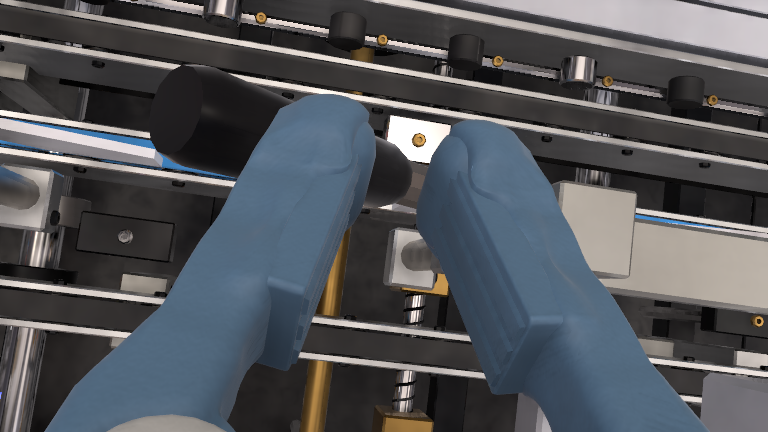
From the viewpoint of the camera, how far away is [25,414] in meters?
0.73

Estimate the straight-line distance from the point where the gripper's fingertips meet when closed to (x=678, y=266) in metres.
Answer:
0.22

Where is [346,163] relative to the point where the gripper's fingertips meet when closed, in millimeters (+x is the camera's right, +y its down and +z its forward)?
(-7, 1, -19)

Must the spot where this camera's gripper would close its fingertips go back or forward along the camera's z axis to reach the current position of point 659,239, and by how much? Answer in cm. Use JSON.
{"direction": "forward", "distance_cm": 17.9}

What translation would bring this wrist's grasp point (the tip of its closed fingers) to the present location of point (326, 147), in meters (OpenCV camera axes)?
(-0.010, -0.001, -0.019)

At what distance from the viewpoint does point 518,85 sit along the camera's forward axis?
1173mm

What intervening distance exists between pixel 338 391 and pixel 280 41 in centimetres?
53.8

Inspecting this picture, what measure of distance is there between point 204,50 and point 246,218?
508mm

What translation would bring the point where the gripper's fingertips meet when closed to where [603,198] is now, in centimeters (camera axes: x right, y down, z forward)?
(6.7, 0.3, 10.6)

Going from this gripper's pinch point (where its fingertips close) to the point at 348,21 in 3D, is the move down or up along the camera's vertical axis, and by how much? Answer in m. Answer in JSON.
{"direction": "up", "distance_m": 0.145}

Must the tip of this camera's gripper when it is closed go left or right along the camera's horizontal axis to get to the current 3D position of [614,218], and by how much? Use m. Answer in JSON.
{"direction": "right", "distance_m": 0.071}

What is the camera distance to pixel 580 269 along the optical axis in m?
0.10

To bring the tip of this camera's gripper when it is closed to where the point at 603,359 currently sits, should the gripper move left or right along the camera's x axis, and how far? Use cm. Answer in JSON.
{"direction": "right", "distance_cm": 2.5}

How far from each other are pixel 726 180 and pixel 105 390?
29.08 inches

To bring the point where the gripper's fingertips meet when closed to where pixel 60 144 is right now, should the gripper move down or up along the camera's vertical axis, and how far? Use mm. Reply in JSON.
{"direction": "up", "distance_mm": 28}

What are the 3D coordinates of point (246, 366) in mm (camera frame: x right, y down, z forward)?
(-17, 18, 89)

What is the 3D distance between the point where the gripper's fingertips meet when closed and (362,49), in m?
0.65

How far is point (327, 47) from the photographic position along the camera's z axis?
112.7 centimetres

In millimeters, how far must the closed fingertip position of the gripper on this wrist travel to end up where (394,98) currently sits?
491

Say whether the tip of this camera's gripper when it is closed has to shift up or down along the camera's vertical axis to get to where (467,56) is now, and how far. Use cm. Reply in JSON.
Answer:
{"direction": "up", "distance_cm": 12.1}
